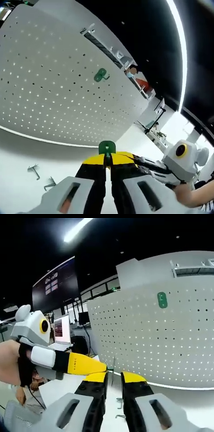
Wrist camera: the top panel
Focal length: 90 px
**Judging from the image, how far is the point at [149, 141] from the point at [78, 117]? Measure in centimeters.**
about 159.2 cm

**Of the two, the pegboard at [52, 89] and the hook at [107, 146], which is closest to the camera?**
the hook

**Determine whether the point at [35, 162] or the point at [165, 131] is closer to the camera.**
the point at [35, 162]

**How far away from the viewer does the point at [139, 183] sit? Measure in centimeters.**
about 4.6 cm

